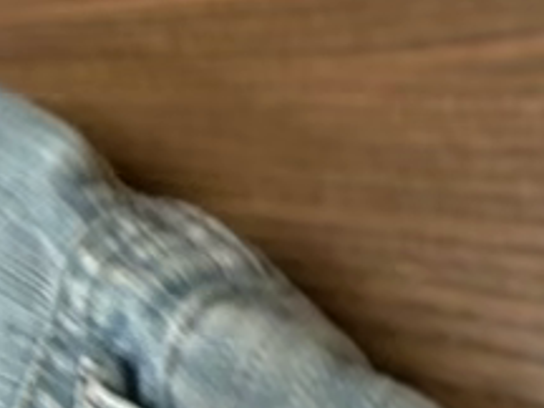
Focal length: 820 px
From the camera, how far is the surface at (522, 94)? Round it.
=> About 5 in
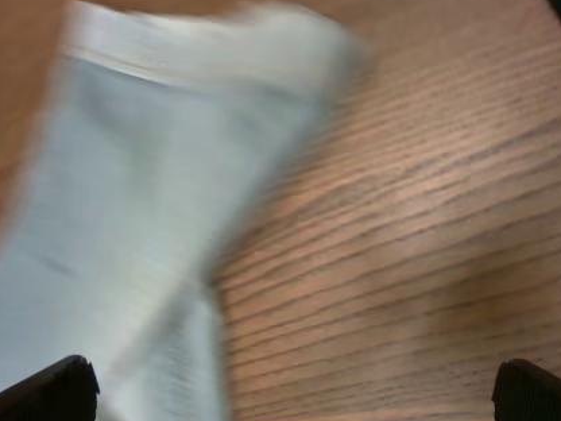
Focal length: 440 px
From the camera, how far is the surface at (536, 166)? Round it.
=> About 8 in
